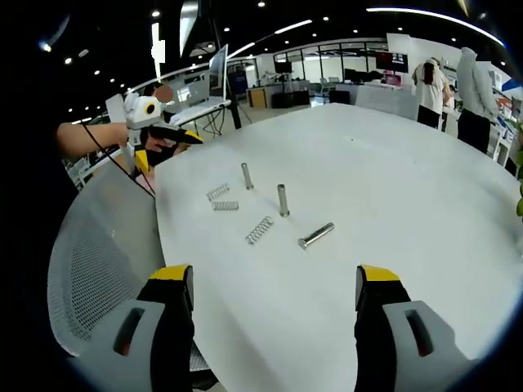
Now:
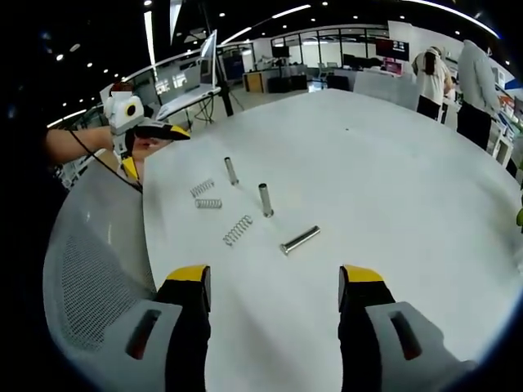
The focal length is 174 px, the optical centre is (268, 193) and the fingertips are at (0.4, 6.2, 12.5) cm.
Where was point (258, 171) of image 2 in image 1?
[272, 177]
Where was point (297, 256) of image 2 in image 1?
[314, 250]
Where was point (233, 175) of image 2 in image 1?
[248, 180]
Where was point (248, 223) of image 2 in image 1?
[269, 223]
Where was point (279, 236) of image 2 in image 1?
[296, 232]
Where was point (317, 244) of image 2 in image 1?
[333, 239]
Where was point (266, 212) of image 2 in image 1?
[283, 212]
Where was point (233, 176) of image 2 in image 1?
[248, 181]
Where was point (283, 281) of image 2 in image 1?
[303, 273]
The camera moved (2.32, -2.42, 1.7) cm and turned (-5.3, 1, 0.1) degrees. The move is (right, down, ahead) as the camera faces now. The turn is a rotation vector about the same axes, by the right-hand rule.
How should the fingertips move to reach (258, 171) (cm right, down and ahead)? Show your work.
Same point in image 1: (272, 177)
Lens distortion: small
Corrected for the turn = (272, 177) rotated by (5.3, -1, -0.1) degrees = (269, 161)
Parallax in x = 269 - 258 = 11 px
Pixels from centre = 269 - 268 = 1 px
Depth = (focal length · move right - pixels from centre · move ahead) / parallax = (174 · 2.32 - 1 · 1.7) / 11 = (403.68 - 1.7) / 11 = 401.98 / 11 = 36.5 cm
Right of the camera = (x - centre x) · depth / focal length = (258 - 268) · 36.5 / 174 = -2.1 cm
Down from the camera = (y - centre y) · depth / focal length = (171 - 193) · 36.5 / 174 = -4.6 cm
From the fingertips = (right, down, depth) - fingertips = (-2.1, -4.6, 36.5) - (0.4, 6.2, 12.5) = (-2.5, -10.8, 24.0) cm
Would closing now pinch that exact spot? no
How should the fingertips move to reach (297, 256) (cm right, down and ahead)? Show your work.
Same point in image 1: (314, 250)
Lens distortion: small
Corrected for the turn = (314, 250) rotated by (5.3, -1, -0.1) degrees = (310, 232)
Parallax in y = 232 - 256 = -24 px
Pixels from centre = 232 - 193 = 39 px
Depth = (focal length · move down - pixels from centre · move ahead) / parallax = (174 · (-2.42) - 39 · 1.7) / (-24) = (-421.08 - 66.3) / (-24) = -487.38 / (-24) = 20.3 cm
Right of the camera ≈ 3.5 cm
Down from the camera ≈ 7.8 cm
From the fingertips = (right, down, depth) - fingertips = (3.5, 7.8, 20.3) - (0.4, 6.2, 12.5) = (3.1, 1.6, 7.8) cm
Would closing now pinch that exact spot? no
